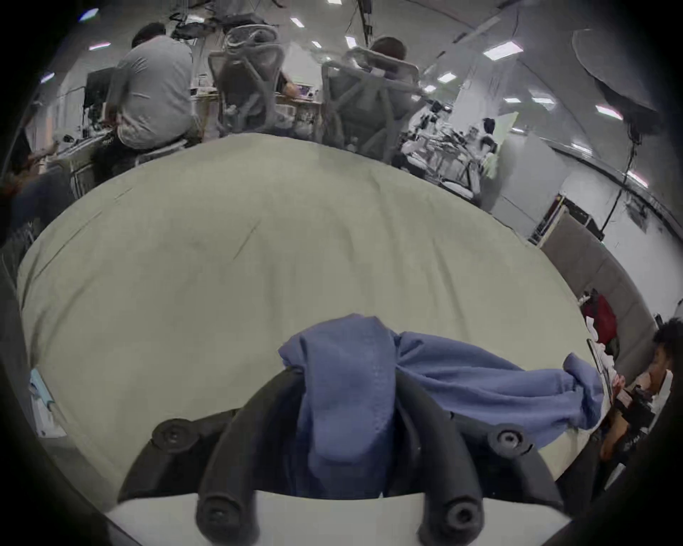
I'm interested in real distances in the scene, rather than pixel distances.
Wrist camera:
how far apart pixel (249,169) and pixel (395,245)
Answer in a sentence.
Measured in 3D, the distance from pixel (249,169) to pixel (395,245) is 0.378 m.

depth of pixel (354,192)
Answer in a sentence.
The distance between the camera and pixel (354,192) comes out to 0.445 m.

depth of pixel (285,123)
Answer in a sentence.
Looking through the camera, pixel (285,123) is about 1.110 m away.

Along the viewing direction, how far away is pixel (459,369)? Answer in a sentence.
The distance between the camera and pixel (459,369) comes out to 0.127 m.

